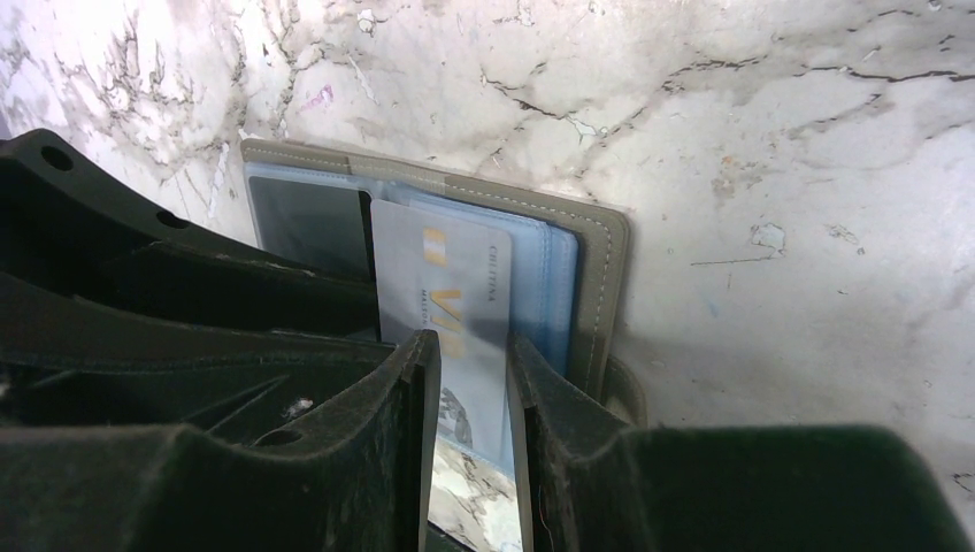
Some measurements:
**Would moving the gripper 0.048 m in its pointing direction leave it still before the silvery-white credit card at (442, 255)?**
No

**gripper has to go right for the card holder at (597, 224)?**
Yes

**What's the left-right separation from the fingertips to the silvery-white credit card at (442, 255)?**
Left: 0.010 m

